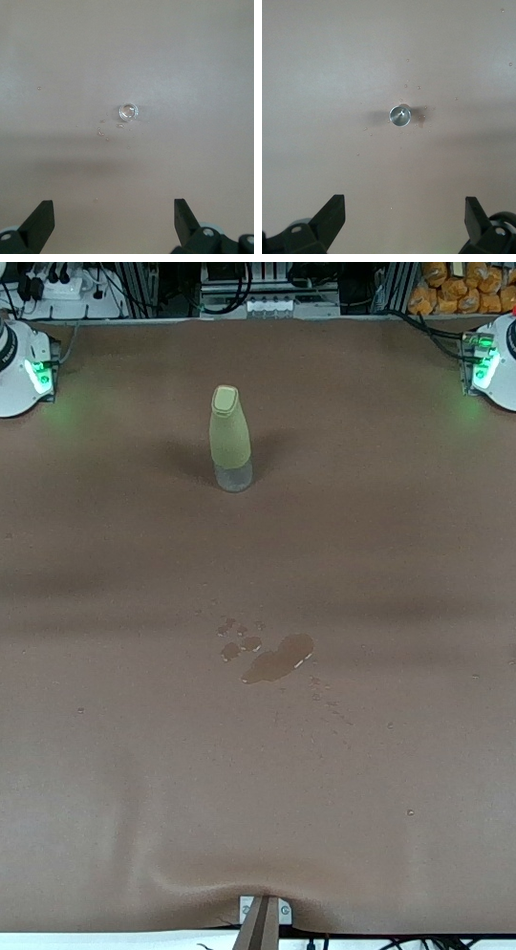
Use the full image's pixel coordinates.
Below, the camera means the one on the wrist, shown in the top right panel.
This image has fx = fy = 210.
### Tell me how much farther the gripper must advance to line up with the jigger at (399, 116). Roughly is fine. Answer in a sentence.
The jigger at (399, 116) is 13 in ahead.

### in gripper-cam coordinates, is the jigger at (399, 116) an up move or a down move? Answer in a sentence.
Go up.

